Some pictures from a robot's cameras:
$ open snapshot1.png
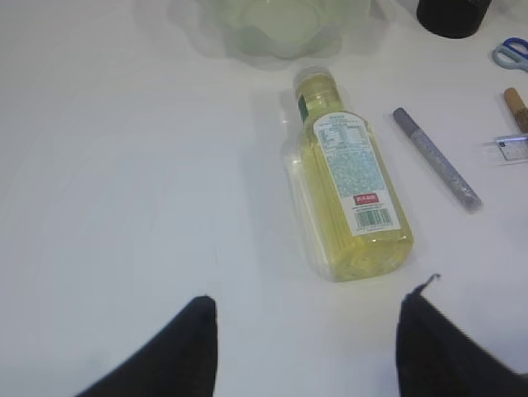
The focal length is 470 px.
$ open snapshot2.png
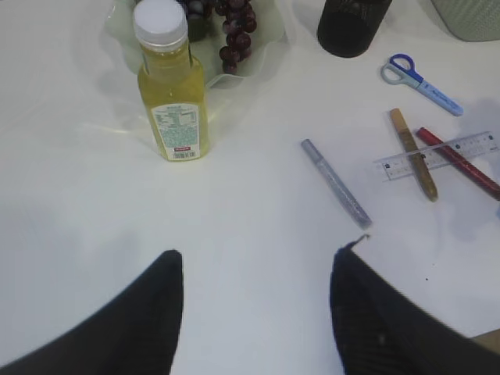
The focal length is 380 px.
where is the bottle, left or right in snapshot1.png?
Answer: right
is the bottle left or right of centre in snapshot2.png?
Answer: left
